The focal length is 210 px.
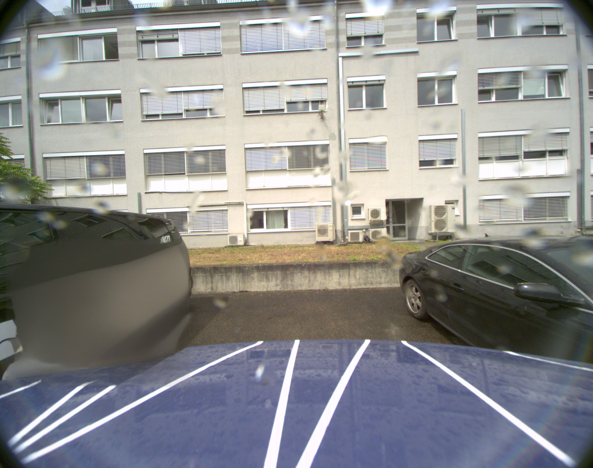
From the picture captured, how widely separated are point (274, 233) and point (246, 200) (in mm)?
2187

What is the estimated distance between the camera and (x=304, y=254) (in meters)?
7.79

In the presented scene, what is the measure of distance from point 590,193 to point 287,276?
15.5 metres

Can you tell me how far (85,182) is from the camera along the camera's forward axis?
10.8 m

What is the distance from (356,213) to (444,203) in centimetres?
426

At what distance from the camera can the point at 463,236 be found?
10.2m

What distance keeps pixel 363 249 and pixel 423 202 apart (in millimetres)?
4274

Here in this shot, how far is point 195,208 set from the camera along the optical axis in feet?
34.6

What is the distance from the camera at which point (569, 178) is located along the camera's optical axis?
10.1 meters

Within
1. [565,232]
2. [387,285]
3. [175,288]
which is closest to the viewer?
[175,288]

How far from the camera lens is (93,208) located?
10737mm

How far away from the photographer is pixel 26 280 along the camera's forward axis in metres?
1.96

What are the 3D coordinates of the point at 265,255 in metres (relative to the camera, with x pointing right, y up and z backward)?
(-1.26, -0.74, -8.09)

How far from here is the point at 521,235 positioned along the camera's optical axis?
1019 cm

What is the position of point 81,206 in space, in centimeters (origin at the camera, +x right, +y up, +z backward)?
(-1117, 157, -1074)

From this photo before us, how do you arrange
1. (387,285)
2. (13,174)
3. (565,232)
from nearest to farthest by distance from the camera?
1. (387,285)
2. (13,174)
3. (565,232)

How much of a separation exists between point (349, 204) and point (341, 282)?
20.1ft

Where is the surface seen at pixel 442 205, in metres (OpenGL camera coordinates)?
(7.12, 1.50, -10.21)

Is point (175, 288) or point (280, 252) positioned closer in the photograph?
point (175, 288)

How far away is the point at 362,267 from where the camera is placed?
5.36m

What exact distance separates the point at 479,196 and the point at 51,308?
14.1m

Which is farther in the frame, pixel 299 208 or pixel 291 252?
pixel 299 208
